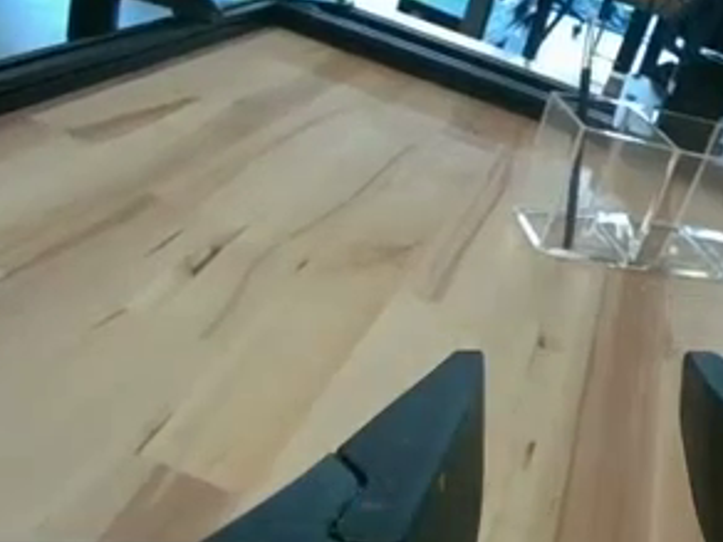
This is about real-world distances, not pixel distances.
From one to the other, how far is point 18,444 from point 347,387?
112 mm

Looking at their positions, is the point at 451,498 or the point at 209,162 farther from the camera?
the point at 209,162

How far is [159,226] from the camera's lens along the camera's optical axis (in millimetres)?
398

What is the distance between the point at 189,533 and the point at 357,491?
201mm

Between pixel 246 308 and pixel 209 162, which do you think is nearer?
pixel 246 308

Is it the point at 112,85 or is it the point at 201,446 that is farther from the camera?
the point at 112,85

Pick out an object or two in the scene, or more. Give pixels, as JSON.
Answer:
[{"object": "clear container", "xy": [672, 206]}]

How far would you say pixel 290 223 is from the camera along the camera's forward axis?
0.425m

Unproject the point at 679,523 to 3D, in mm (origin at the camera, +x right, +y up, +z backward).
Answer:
(120, -96, -290)

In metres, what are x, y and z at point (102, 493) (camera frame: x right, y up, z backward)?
(-0.076, -0.067, -0.262)

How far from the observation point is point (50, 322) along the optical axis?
1.065ft

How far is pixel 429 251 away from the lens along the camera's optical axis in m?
0.430

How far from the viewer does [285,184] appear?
0.459 m

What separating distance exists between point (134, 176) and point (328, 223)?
0.322 ft

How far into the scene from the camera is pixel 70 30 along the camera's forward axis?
617 mm

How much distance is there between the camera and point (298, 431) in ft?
0.978

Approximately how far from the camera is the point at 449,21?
238.3 centimetres

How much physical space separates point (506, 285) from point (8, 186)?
0.783 ft
